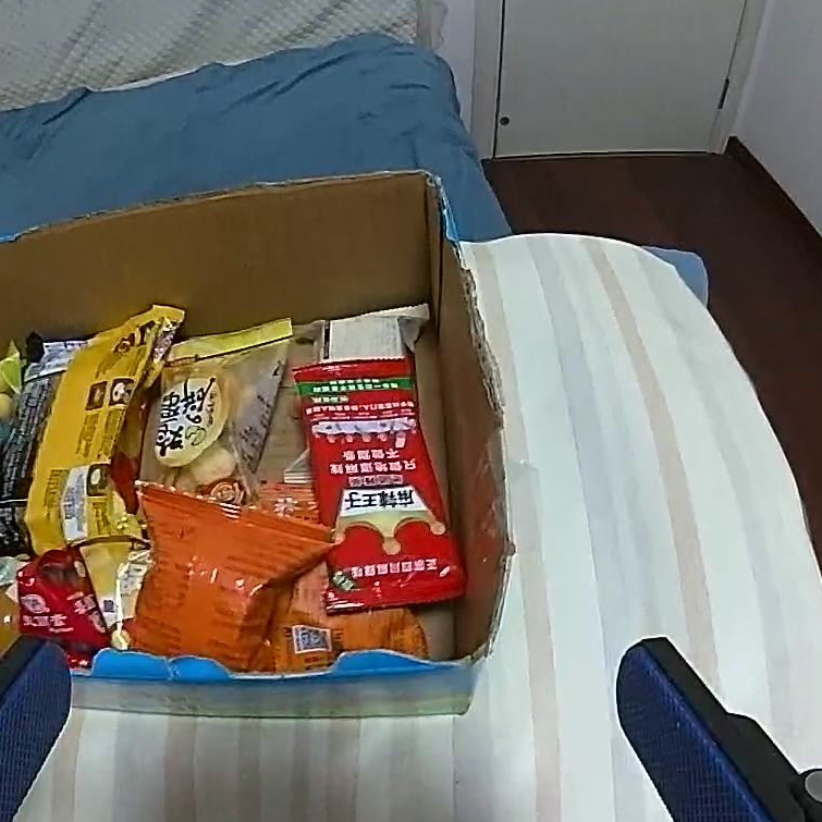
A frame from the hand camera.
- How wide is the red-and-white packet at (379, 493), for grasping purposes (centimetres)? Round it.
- Roughly 6 cm.
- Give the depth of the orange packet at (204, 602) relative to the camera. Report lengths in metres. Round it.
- Roughly 0.26 m from the viewpoint.
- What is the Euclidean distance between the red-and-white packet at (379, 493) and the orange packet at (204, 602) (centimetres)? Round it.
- roughly 10 cm
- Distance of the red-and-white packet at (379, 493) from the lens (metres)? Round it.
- It's about 0.31 m away.
